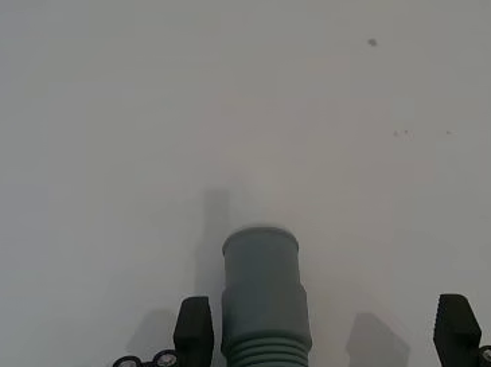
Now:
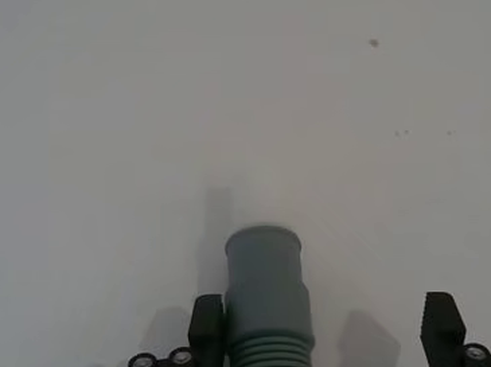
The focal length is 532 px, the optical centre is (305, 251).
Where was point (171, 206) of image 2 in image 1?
[170, 207]
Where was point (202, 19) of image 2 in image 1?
[200, 22]
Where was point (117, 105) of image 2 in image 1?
[116, 108]
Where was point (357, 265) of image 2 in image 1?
[356, 265]
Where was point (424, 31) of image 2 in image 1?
[422, 32]
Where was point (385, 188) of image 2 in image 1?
[384, 189]
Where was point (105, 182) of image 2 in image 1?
[104, 184]
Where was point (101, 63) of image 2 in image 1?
[100, 66]
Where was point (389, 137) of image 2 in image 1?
[387, 138]
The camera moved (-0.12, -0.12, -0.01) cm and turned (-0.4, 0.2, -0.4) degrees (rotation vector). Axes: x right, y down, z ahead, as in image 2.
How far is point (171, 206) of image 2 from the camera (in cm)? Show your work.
In image 1: (170, 207)
Lens distortion: small
Without the rotation = (170, 207) rotated by (0.4, -0.2, 0.4) degrees = (168, 202)
Shift in y = 202 - 206 = -4 px, too small to triangulate
Depth by eye ~ 21.3 cm
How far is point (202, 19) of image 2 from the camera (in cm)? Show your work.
In image 1: (200, 22)
Lens distortion: small
Without the rotation = (200, 22) rotated by (0.4, -0.2, 0.4) degrees = (199, 17)
Shift in x = 199 - 202 = -3 px, too small to triangulate
Depth by eye ~ 28.2 cm
